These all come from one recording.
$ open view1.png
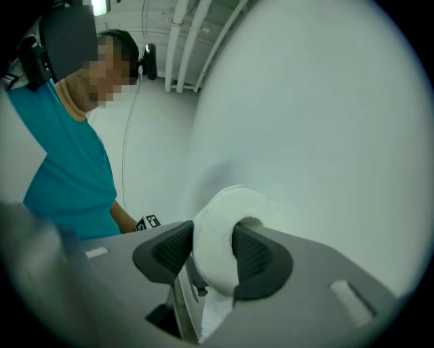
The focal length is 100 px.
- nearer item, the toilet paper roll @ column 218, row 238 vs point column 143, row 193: toilet paper roll @ column 218, row 238
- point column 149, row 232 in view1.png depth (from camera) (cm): 6.7
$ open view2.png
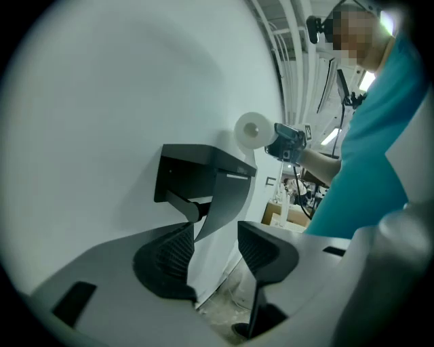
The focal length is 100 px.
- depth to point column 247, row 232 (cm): 7.6
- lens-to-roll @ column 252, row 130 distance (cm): 24.5
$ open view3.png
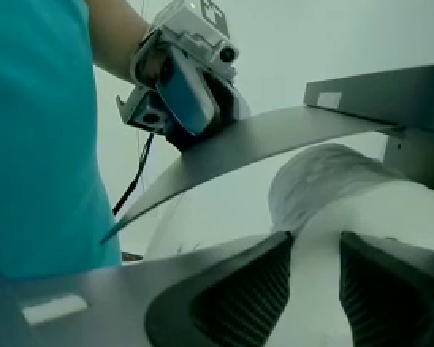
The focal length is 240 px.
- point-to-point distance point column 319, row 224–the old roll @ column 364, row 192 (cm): 2.4
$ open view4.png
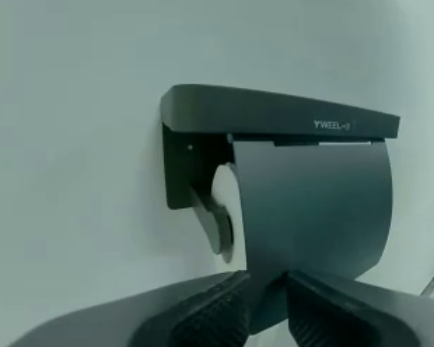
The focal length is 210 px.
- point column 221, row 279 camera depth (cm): 9.9
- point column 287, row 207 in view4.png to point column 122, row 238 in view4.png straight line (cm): 15.2
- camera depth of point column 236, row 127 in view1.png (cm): 28.0
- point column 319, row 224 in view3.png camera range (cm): 9.7
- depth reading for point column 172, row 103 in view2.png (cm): 13.4
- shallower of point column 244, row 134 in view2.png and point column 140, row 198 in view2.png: point column 140, row 198 in view2.png
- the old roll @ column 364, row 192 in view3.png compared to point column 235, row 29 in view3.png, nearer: old roll @ column 364, row 192 in view3.png
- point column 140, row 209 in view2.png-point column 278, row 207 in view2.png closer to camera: point column 140, row 209 in view2.png
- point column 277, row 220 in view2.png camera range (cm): 161.2
